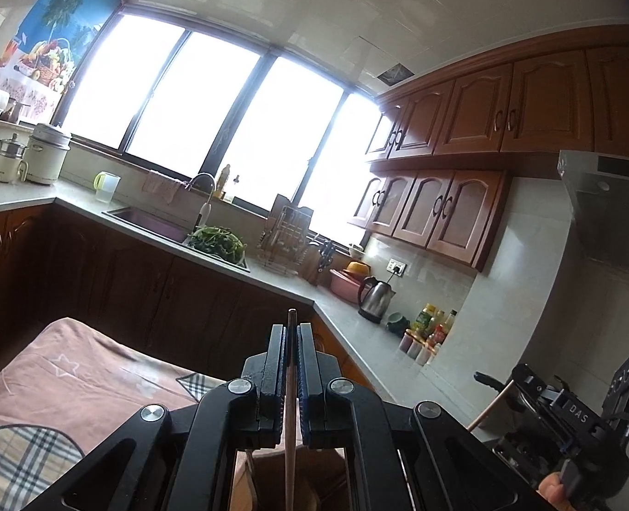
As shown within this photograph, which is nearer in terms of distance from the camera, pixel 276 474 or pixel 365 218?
pixel 276 474

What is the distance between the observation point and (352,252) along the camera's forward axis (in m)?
2.132

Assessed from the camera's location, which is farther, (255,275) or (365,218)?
(365,218)

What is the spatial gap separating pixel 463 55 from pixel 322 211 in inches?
58.77

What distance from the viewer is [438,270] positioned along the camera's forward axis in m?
1.492

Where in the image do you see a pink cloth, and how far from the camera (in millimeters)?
(71, 372), 312 millimeters

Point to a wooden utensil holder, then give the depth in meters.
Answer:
(255, 492), 0.197 meters

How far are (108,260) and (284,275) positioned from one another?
3.212ft

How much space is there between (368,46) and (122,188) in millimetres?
1774

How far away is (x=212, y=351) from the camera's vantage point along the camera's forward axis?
4.344 feet

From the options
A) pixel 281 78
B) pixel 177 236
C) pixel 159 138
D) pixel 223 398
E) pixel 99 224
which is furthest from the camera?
pixel 281 78

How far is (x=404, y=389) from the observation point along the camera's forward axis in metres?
0.806

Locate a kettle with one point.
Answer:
(375, 298)

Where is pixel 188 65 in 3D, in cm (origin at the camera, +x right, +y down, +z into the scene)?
(-88.8, -141.9, 159.9)

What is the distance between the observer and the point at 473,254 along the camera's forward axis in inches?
38.43

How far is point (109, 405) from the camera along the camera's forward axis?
12.28 inches

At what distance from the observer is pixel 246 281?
1295mm

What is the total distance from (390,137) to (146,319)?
1.743m

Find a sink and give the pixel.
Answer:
[149, 222]

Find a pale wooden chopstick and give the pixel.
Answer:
(288, 454)

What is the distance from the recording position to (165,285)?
3.872 ft

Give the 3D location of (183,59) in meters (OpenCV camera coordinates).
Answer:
(-0.929, -1.474, 1.572)

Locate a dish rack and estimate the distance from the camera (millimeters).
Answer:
[288,233], 1701 millimeters
